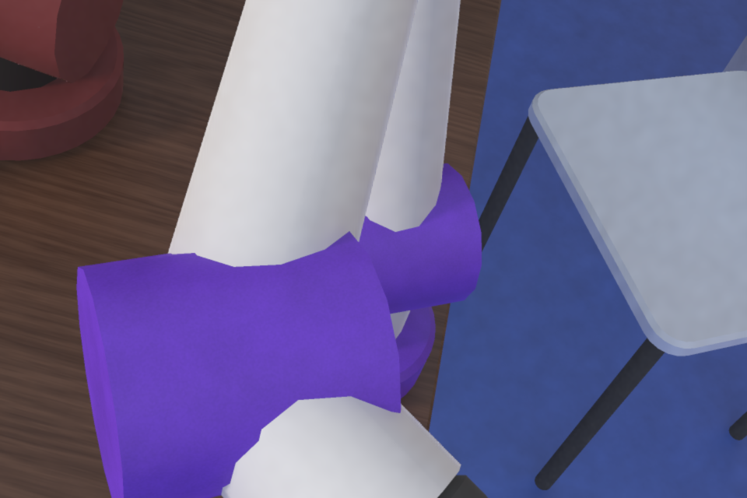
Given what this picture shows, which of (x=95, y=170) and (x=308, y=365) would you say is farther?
(x=95, y=170)

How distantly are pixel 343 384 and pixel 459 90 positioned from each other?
505 millimetres

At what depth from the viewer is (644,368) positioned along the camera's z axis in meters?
1.31

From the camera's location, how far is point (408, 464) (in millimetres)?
286

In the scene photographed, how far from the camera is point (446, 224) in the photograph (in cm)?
50.6

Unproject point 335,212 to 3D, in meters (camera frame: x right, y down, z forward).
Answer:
(-0.011, -0.011, 0.311)

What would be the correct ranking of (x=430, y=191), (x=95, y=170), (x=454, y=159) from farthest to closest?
(x=454, y=159) > (x=95, y=170) > (x=430, y=191)

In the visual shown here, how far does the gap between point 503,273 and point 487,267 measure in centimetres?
3.0

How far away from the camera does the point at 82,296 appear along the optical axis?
306 millimetres

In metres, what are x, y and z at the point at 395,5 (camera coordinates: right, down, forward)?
(0.007, -0.080, 0.338)

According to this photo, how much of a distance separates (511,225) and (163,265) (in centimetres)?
166.2

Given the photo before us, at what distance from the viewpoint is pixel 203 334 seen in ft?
0.91

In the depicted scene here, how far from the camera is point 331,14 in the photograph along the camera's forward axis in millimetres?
323

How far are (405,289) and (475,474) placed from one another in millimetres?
1151

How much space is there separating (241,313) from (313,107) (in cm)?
7.0

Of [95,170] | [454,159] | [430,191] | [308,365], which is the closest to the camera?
[308,365]

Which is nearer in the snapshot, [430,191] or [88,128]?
[430,191]

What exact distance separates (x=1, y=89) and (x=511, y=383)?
1224mm

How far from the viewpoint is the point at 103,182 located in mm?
645

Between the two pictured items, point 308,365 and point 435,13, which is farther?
point 435,13

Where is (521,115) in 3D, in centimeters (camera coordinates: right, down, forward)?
(30.4, -27.4, 210.8)

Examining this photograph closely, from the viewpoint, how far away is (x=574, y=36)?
7.533 feet

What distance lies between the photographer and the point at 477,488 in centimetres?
30.2
